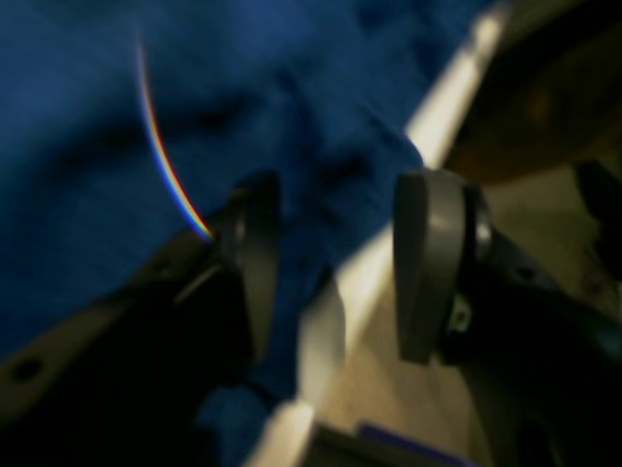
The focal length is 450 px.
Please tell me the depth of the spot at pixel x=347, y=100 as seen from the camera. Report lengths in cm.

Looks like 18.5 cm.

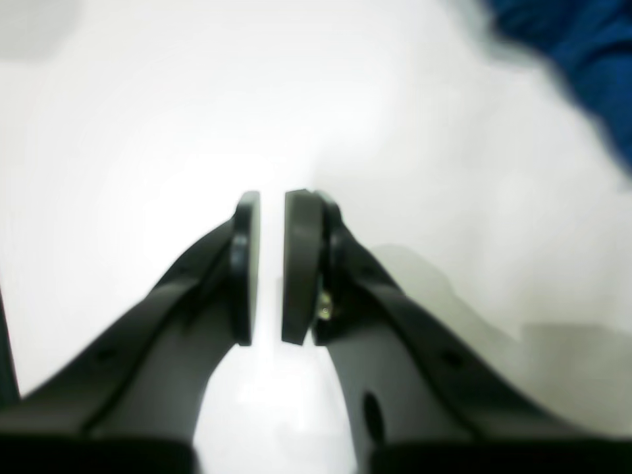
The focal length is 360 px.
Please tell me the depth of the spot at pixel x=574, y=378 as seen from the camera. Report lengths in cm.

Looks like 15.3 cm.

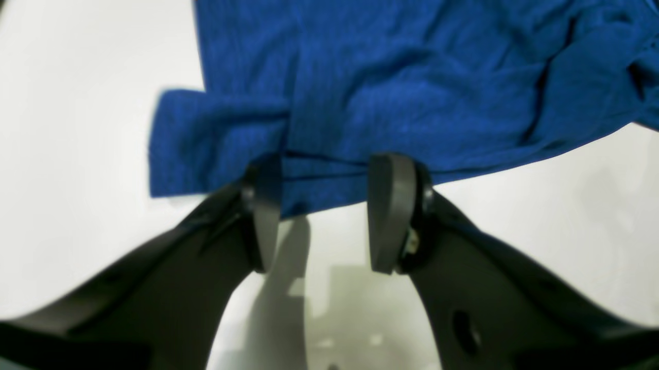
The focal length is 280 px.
Please tell me the depth of the spot at pixel x=132, y=138 as seen from the camera. Report lengths in cm.

Looks like 15.4 cm.

